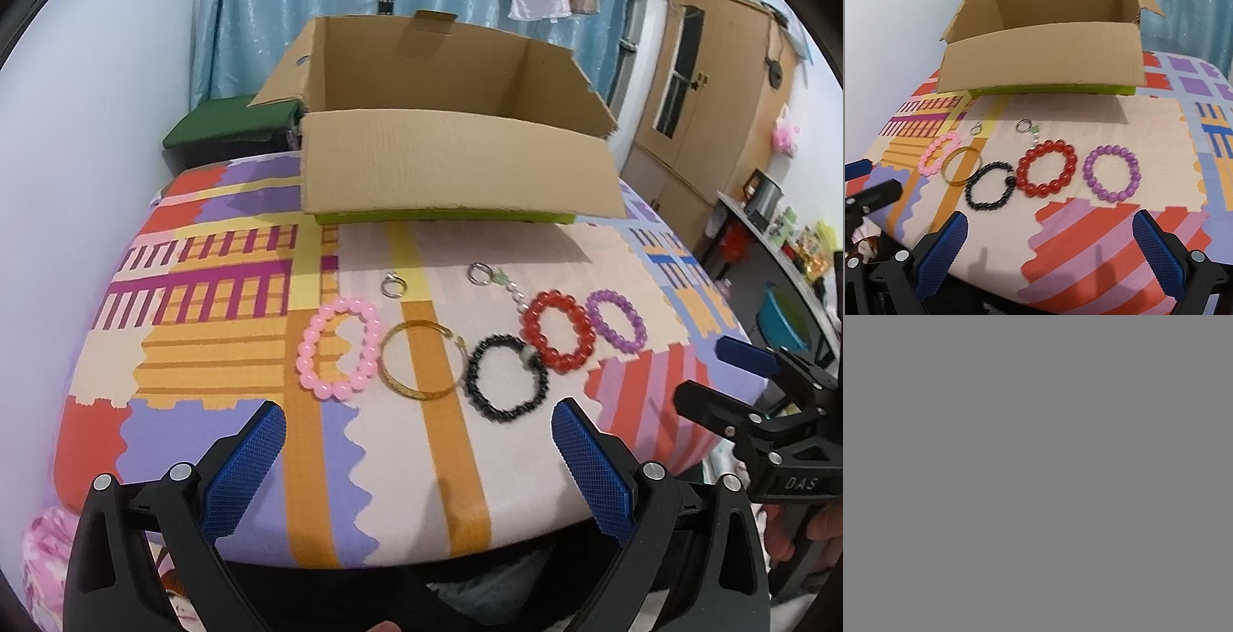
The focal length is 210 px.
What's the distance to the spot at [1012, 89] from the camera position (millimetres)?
approx. 348 mm
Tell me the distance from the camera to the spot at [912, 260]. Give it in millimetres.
approx. 65 mm
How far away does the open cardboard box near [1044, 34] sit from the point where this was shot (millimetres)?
approx. 236 mm
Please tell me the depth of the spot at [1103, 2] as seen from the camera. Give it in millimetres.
approx. 347 mm
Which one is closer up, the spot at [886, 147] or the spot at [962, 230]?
the spot at [962, 230]
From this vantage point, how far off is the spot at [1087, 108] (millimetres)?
approx. 291 mm
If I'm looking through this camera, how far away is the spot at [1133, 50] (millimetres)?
approx. 202 mm
